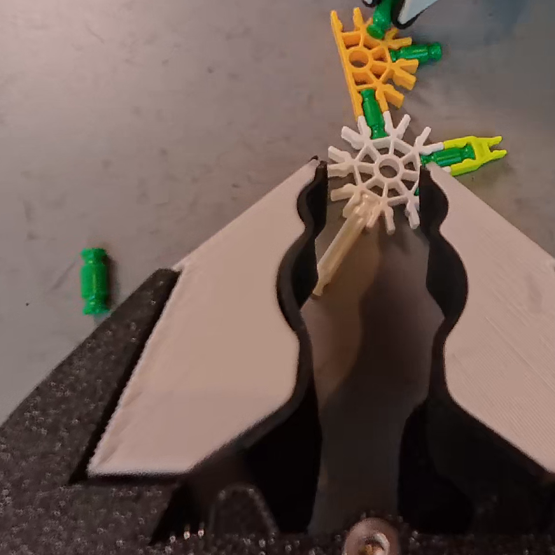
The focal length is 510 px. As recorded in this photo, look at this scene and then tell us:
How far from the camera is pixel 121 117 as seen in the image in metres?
0.17

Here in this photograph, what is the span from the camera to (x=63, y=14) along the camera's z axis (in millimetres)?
171

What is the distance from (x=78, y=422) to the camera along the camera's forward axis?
7.8 centimetres

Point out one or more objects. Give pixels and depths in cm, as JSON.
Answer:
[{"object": "grey table", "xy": [35, 10], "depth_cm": 17.2}, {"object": "white snowflake connector", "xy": [385, 166], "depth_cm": 15.4}, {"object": "orange fan connector", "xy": [368, 60], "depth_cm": 15.5}, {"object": "cream rod", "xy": [342, 252], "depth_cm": 14.8}, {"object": "loose green rod", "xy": [94, 280], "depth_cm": 15.1}]

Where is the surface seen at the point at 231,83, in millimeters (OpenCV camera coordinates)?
(-13, -63, 164)

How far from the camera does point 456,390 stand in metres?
0.07

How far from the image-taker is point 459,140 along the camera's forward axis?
0.482 ft

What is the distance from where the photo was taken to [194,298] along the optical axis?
0.10 m

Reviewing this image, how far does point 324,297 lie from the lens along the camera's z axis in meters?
0.15

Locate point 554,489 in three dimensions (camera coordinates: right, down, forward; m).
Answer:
(0.034, 0.026, 0.060)

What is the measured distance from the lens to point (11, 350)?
0.16 m
